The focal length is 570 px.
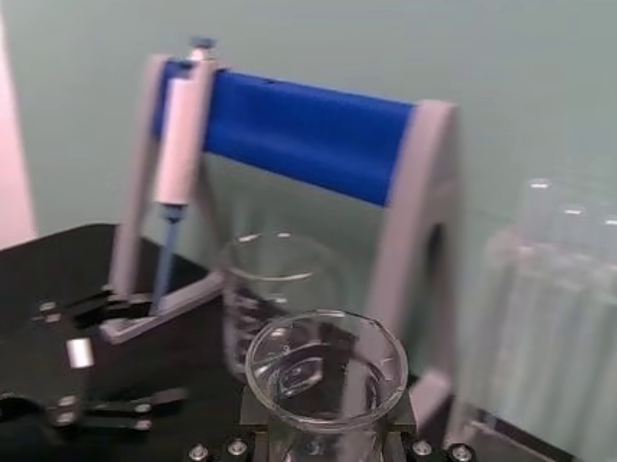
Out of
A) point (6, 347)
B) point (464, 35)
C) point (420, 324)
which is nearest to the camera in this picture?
point (6, 347)

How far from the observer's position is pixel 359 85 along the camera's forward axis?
483 mm

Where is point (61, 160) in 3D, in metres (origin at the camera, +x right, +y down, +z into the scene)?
(-0.390, -0.112, 0.884)

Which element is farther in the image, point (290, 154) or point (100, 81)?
point (100, 81)

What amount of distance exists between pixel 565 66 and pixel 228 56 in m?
0.329

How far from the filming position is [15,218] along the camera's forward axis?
0.996m

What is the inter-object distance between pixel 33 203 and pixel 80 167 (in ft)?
0.718

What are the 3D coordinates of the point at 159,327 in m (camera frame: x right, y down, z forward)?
(-0.154, 0.100, 0.585)

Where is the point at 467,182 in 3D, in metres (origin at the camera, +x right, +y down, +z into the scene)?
(0.125, -0.039, 0.449)

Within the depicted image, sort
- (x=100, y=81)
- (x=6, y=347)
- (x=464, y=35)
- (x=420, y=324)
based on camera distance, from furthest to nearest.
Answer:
1. (x=100, y=81)
2. (x=420, y=324)
3. (x=464, y=35)
4. (x=6, y=347)

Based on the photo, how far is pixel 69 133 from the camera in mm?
838

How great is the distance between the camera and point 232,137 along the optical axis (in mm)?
454

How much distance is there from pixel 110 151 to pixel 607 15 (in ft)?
2.068

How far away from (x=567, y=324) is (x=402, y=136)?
0.636ft

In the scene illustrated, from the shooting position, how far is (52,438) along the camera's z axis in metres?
0.314

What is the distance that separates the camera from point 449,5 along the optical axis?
0.413 meters

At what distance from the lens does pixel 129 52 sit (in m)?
0.683

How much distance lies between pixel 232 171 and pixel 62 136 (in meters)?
0.383

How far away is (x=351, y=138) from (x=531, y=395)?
0.846ft

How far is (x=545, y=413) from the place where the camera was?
457 mm

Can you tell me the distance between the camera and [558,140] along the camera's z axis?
1.286 ft

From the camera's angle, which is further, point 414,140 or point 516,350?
point 516,350
